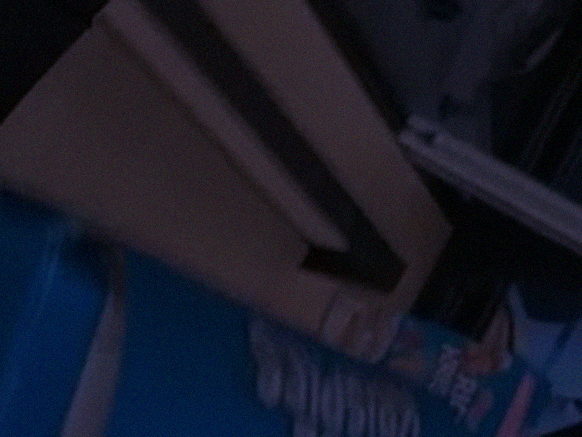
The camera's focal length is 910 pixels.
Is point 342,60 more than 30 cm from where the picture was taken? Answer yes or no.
Yes
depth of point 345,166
56.9 cm
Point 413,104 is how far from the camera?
61.4 cm
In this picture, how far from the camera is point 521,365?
52.5 cm
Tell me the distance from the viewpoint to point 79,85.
22.0 cm
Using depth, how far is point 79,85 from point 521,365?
36.6 cm
